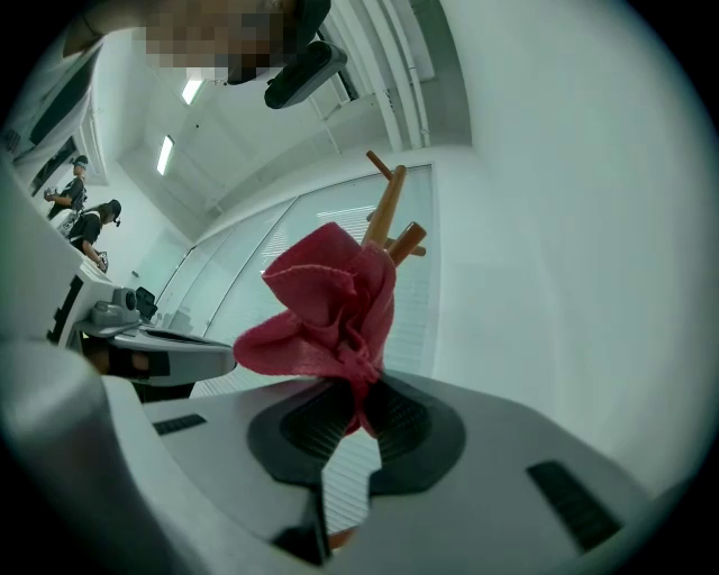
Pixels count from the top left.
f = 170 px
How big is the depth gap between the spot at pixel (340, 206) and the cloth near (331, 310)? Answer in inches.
30.0 inches

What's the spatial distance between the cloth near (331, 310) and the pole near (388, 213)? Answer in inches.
8.2 inches

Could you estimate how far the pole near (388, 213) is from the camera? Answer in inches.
10.0 inches

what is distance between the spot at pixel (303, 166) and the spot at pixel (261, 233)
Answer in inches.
49.2 inches

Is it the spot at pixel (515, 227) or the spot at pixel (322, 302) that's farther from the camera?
the spot at pixel (515, 227)

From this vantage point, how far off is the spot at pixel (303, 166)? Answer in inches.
67.7 inches

